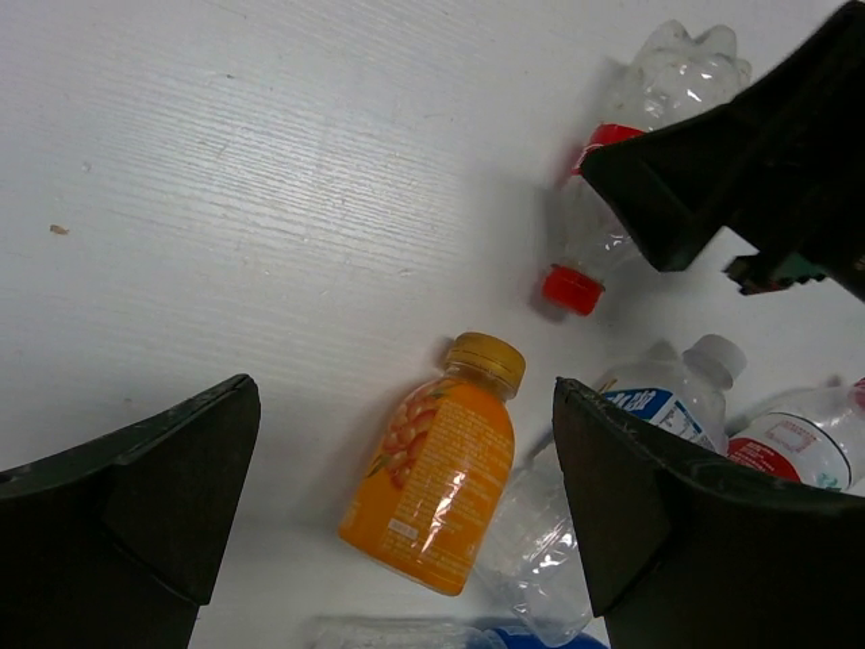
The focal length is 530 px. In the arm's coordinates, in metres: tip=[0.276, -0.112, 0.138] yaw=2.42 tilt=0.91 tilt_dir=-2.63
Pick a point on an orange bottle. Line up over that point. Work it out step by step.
Orange bottle: pixel (419, 514)
Where the gripper would land: (316, 352)
Error right in the image ≈ 0.031 m
Error up in the image ≈ -0.064 m
Image right, in the arm's axes = (cos(yaw), sin(yaw)) = (cos(2.42), sin(2.42)) = (-0.751, 0.661)
Image up, in the arm's axes = (-sin(yaw), cos(yaw)) = (-0.661, -0.751)
Move = error right · image right + error up · image up = 0.031 · (-0.751, 0.661) + (-0.064) · (-0.661, -0.751) = (0.019, 0.069) m
Goal = tip + move = (0.276, -0.112) + (0.019, 0.069) = (0.295, -0.043) m
Distance to move = √(0.019² + 0.069²) = 0.072 m
Lined up to begin with (within 0.02 m)? 0.072 ≥ 0.02, so no
